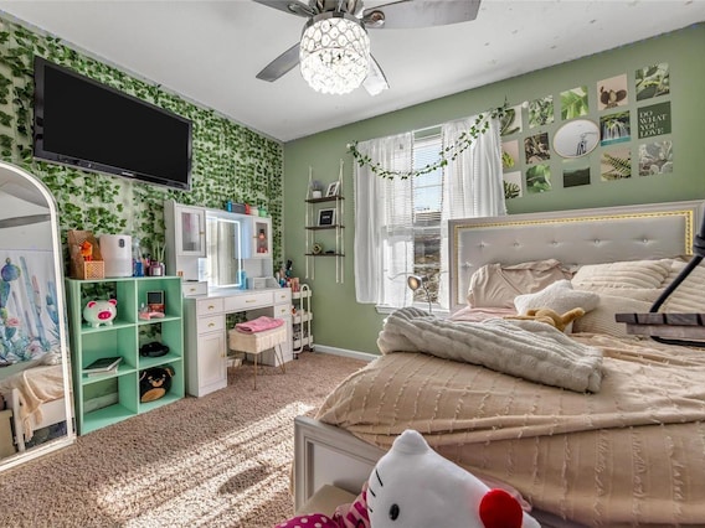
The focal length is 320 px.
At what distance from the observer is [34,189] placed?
6.21ft

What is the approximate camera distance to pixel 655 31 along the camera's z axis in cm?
234

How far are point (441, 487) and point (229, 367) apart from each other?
3036 millimetres

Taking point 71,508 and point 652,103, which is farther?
point 652,103

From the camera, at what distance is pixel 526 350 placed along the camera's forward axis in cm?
101

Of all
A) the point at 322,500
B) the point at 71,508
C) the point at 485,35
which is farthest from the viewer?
the point at 485,35

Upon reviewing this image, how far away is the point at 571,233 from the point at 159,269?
3.19m

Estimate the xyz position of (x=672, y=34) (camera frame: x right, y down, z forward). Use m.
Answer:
(2.18, -1.58, 2.34)

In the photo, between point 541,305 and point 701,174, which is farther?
point 701,174

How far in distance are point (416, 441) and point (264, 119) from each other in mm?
3532

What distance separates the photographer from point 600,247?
239cm

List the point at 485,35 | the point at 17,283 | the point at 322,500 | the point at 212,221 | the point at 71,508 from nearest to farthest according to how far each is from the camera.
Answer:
the point at 322,500, the point at 71,508, the point at 17,283, the point at 485,35, the point at 212,221

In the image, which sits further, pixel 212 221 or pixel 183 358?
pixel 212 221

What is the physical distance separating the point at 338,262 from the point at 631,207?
2549mm

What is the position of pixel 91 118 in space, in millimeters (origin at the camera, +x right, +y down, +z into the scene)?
(-1898, -1058, 2226)

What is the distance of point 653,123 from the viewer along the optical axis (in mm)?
2398

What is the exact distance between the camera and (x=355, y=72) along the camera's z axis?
5.20 ft

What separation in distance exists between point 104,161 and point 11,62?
715mm

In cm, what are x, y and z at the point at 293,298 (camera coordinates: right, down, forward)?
(-70, 39, 371)

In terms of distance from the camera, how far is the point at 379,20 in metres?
1.64

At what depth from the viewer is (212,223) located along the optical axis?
325 cm

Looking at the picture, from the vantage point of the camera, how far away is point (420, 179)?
3.26 metres

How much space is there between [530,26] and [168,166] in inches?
116
